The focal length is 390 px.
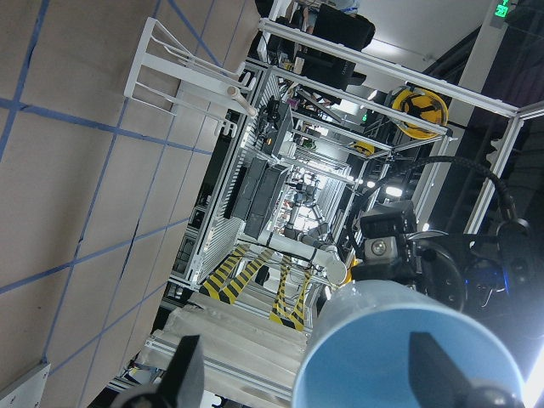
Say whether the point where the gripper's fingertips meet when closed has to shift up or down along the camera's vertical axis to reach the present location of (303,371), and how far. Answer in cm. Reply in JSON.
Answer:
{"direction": "down", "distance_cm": 1.9}

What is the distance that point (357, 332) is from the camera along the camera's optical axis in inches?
7.66

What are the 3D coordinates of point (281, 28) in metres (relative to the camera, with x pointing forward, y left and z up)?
(1.338, -0.025, 0.601)

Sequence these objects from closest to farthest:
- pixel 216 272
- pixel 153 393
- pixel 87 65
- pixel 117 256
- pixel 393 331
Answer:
pixel 153 393, pixel 393 331, pixel 87 65, pixel 117 256, pixel 216 272

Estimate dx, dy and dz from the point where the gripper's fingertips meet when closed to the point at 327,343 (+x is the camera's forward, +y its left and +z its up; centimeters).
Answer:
(3.5, -1.4, -1.1)

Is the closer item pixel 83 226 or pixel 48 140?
pixel 48 140

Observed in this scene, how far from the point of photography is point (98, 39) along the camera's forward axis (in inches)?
20.72

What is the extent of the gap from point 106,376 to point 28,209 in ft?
2.534

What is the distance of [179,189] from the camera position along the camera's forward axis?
1.146 metres

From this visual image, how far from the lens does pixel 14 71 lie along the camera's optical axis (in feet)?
1.341

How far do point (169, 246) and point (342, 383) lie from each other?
1.128m

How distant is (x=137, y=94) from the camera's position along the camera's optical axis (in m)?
0.687

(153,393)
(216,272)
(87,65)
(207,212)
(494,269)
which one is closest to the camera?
(153,393)

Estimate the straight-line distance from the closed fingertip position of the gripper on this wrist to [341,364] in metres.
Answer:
0.051

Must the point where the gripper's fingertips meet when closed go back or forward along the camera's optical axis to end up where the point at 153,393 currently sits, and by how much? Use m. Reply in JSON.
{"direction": "back", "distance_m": 0.046}

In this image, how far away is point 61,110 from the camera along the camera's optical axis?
505 mm

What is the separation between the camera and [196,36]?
2.792 ft

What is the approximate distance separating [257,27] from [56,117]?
0.995 metres

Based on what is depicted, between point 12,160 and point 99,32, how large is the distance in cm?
20.4

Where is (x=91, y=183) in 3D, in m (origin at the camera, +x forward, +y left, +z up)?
(0.645, 0.299, 0.037)

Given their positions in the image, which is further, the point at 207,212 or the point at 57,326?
the point at 207,212

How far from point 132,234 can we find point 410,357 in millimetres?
852

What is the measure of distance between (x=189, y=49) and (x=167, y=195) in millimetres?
383

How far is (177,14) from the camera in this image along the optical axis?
0.721 metres

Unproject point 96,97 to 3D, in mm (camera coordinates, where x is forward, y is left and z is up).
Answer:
(570, 257, 157)

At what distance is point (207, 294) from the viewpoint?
2.020 meters

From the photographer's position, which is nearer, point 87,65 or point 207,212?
point 87,65
